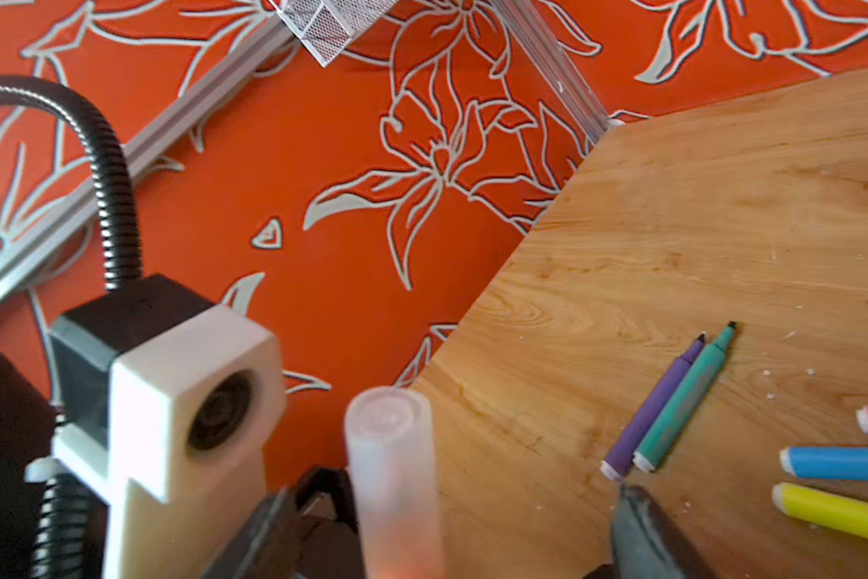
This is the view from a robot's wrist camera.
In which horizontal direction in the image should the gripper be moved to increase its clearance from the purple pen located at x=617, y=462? left
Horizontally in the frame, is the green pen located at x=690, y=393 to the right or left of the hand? right
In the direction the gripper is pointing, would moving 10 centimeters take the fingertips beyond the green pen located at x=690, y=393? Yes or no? no
